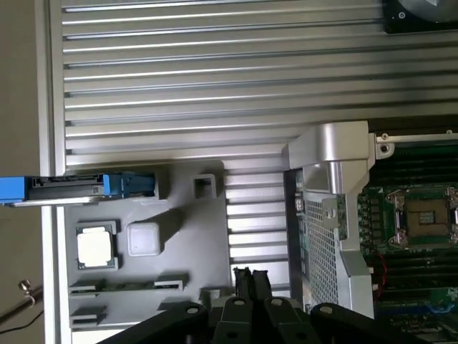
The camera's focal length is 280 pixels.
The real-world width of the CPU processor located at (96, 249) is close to 4.8 centimeters.
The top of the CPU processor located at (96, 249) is 2.1 centimeters above the tabletop.
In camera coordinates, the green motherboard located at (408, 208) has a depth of 36.1 centimeters.
